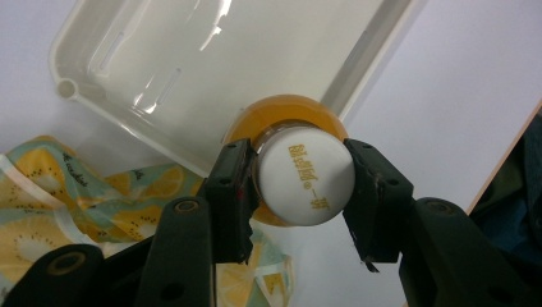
estimated width of the white cap at (x=306, y=164) = 3 cm.
the white cap at (x=306, y=164) depth from viewpoint = 9 cm.
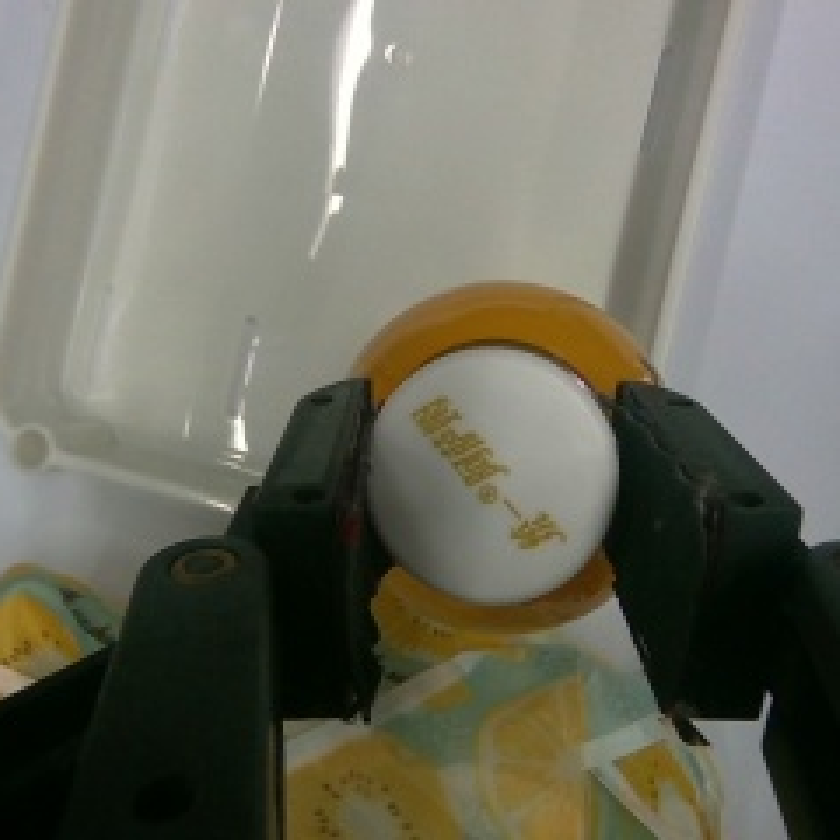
the white cap at (x=491, y=484) depth from viewpoint = 9 cm.
